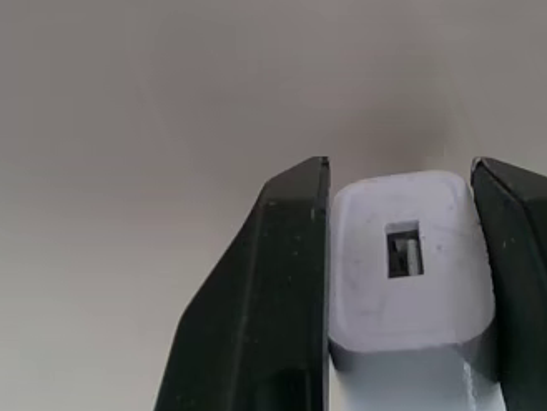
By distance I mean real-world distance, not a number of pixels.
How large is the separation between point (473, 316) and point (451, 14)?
0.046 m

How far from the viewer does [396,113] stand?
0.105 metres

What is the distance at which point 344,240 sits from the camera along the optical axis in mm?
93

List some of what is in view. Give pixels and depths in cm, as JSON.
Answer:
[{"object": "white charger", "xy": [408, 263], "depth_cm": 8.8}]

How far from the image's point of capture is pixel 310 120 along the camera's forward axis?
10.9cm

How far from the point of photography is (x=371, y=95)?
0.105 meters

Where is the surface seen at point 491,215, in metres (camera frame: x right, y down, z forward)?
(0.030, 0.001, 0.090)

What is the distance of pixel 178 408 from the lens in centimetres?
6.6

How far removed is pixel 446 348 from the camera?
0.257ft

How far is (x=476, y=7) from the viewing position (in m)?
0.096

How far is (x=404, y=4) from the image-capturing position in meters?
0.098

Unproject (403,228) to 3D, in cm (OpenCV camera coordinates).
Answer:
(1.9, 0.3, 9.4)

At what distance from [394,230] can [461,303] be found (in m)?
0.016
